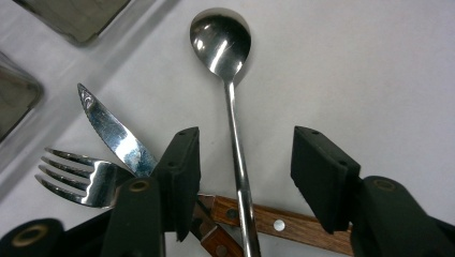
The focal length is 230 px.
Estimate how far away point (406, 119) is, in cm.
14.6
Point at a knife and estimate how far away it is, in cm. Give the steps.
Position in the image: (115, 133)
Opposite edges: (103, 139), (120, 123)
Apparent span = √((120 - 103)² + (139 - 123)²) = 23 px
True span ≈ 1.3 cm
Depth = focal length · true span / apparent span = 230 · 1.3 / 23 = 13.0 cm
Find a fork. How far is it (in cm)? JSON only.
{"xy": [81, 177], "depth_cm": 12.1}
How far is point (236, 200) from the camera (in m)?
0.130
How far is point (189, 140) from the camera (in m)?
0.090
